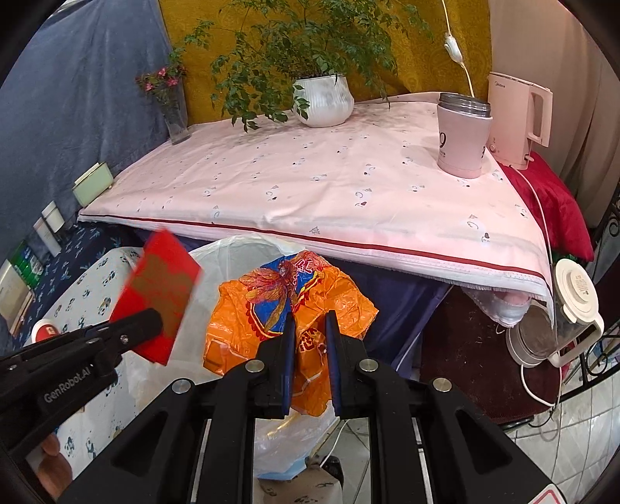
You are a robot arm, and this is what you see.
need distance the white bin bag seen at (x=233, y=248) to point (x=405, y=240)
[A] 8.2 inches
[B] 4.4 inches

A

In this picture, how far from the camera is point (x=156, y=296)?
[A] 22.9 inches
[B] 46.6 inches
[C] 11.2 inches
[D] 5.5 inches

D

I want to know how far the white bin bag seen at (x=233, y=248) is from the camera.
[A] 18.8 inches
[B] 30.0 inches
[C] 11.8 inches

C

